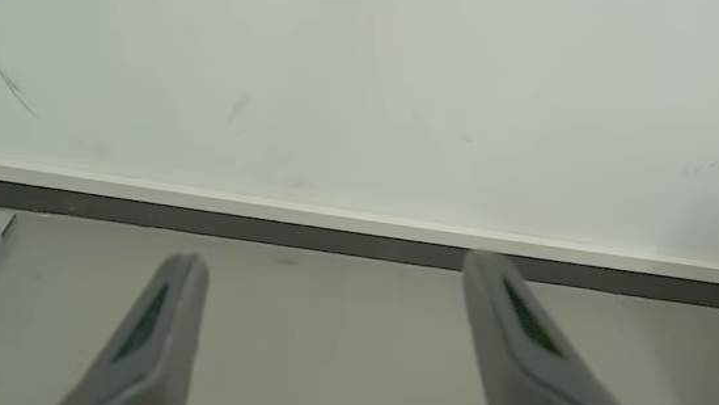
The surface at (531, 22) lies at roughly 695 millimetres from the camera.
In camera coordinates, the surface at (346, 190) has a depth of 810 millimetres.
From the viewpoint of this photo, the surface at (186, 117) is 751 millimetres away.
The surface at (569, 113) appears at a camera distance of 755 millimetres.
